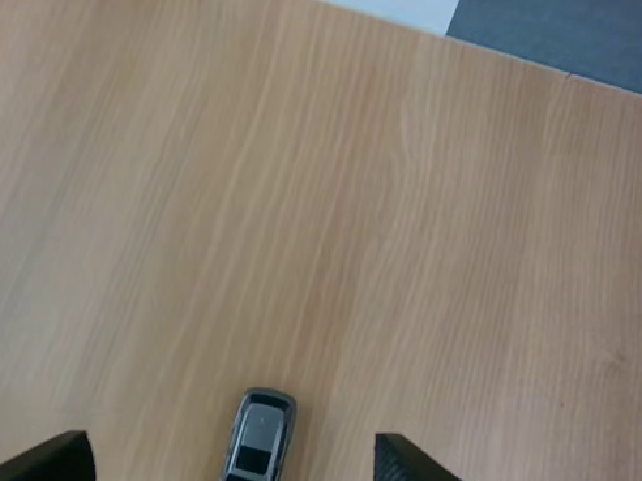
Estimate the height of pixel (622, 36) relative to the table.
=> 2.8 cm.
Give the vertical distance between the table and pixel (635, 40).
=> 2.9 cm.
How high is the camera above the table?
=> 24.7 cm.
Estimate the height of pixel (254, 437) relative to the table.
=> 2.0 cm.
